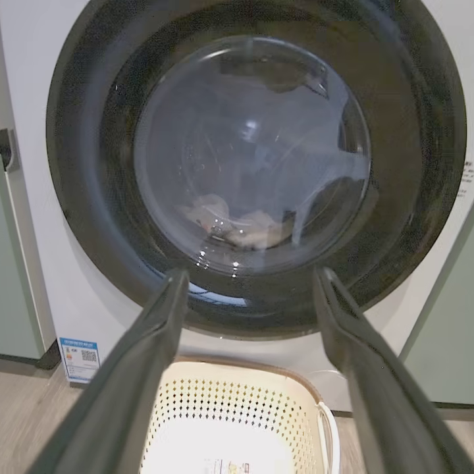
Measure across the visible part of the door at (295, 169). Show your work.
True span ~ 45.3 cm
Opposite edges: (51, 169), (462, 169)
Span in pixels = 462 - 51 = 411 px
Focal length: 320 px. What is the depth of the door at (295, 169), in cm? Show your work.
Distance from the camera = focal length * true span / span in pixels = 320 * 45.3 / 411 = 35.3 cm
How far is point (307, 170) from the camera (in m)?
0.39
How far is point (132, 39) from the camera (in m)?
0.31
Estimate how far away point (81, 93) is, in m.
0.33
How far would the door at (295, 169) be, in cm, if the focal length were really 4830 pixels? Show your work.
Distance from the camera = focal length * true span / span in pixels = 4830 * 45.3 / 411 = 532.4 cm
